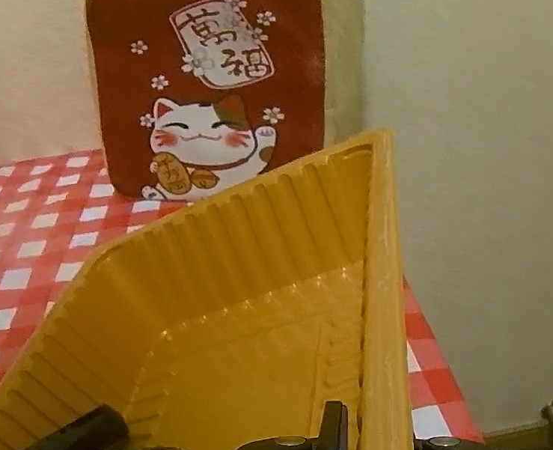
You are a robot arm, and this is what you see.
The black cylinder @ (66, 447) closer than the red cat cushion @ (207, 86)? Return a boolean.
True
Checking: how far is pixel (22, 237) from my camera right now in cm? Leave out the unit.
51.6
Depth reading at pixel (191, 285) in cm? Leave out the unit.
35.2
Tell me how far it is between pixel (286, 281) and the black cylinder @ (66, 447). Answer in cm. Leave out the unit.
16.6
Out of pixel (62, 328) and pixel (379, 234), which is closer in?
pixel (379, 234)
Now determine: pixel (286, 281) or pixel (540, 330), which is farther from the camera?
pixel (540, 330)
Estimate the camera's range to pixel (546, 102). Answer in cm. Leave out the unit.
75.0
